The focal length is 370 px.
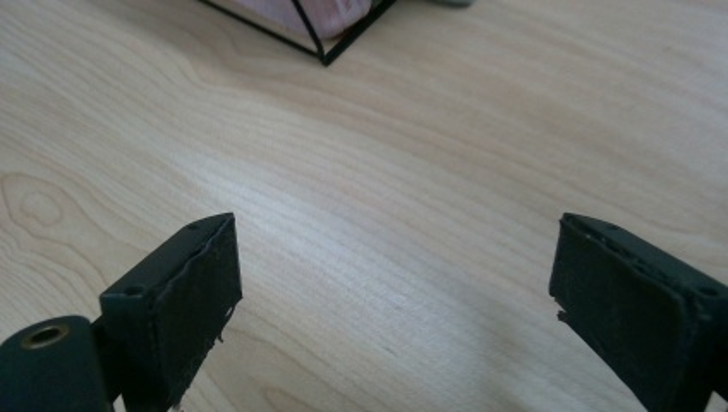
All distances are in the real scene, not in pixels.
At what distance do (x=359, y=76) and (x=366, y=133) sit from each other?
0.039m

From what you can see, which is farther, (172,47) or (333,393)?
(172,47)

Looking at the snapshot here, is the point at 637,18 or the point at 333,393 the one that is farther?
the point at 637,18

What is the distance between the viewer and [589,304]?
0.082 m

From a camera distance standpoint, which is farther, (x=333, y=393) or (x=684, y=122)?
(x=684, y=122)

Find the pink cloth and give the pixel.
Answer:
[318,9]

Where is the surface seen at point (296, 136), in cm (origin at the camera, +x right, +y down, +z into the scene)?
(-3.1, -3.2, 17.2)

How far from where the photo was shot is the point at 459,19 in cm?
20.2

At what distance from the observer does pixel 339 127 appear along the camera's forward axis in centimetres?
17.1

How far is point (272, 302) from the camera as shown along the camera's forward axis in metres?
0.136

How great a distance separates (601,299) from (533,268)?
5.6 centimetres

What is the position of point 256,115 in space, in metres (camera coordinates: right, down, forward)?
(-0.052, -0.044, 0.181)

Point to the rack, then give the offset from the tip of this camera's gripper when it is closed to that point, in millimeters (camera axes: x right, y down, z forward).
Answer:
[321,47], offset (-30, -86, 74)

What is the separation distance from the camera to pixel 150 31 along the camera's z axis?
21.7 centimetres

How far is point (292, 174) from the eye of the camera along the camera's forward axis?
0.528ft

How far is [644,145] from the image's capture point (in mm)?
157

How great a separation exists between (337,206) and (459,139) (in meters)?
0.060

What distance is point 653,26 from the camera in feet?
0.619

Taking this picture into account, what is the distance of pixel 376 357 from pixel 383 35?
0.162m
